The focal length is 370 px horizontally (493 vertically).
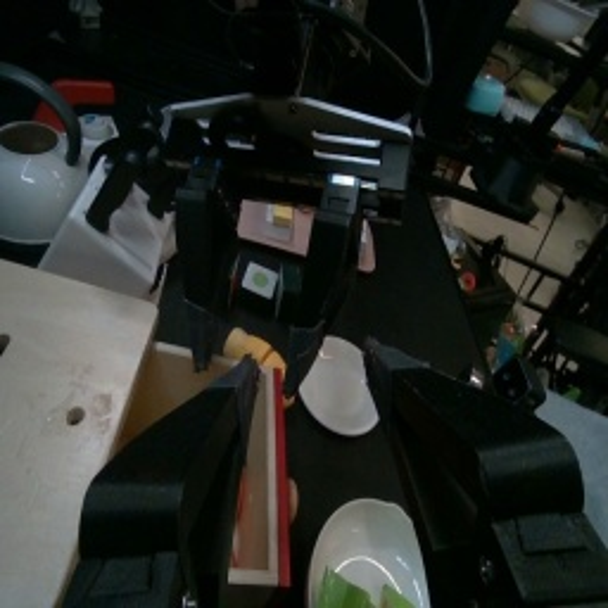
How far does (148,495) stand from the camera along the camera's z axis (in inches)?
2.74

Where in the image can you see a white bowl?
[345, 393]

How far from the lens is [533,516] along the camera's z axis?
0.232 ft

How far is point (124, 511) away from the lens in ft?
0.224

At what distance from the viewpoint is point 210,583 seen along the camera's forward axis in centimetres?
9.6

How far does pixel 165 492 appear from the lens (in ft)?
0.229

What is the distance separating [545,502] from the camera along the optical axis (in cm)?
7.1

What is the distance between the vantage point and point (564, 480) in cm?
7.2

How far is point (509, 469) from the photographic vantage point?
7.1 cm
